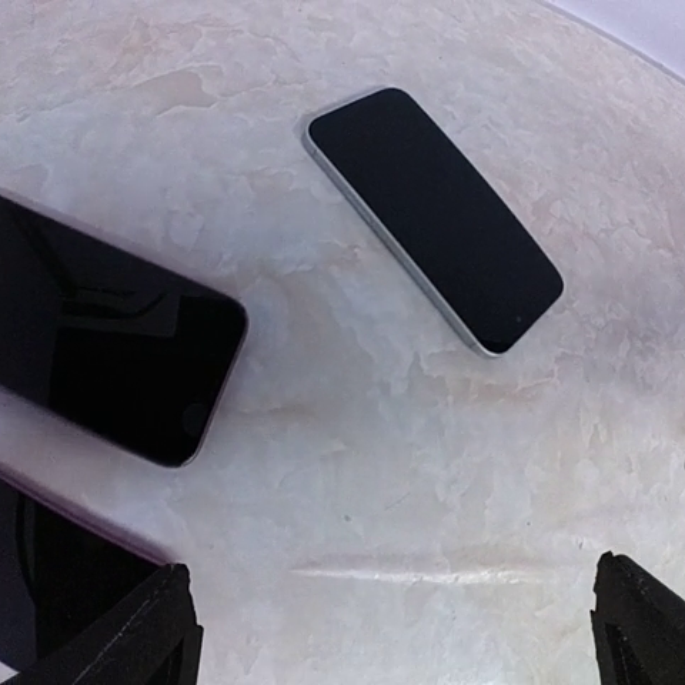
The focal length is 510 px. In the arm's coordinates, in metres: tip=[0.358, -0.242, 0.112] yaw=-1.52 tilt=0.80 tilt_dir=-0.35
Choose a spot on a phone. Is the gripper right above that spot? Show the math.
Phone: at (407, 179)
Spot straight below the gripper: (295, 537)
Gap right in the image ~ 0.049 m
Gap up in the image ~ 0.165 m
Image right, in the arm's axes = (cos(yaw), sin(yaw)) = (cos(-1.52), sin(-1.52)) = (0.051, -0.999)
Image up, in the arm's axes = (-sin(yaw), cos(yaw)) = (0.999, 0.051)
Move = gap right * image right + gap up * image up = 0.049 * (0.051, -0.999) + 0.165 * (0.999, 0.051) = (0.167, -0.041) m
Goal = tip + move = (0.358, -0.242) + (0.167, -0.041) = (0.525, -0.283) m
Distance to move = sqrt(0.167**2 + (-0.041)**2) = 0.172 m
Lined up (within 0.02 m)? 0.172 >= 0.02, so no
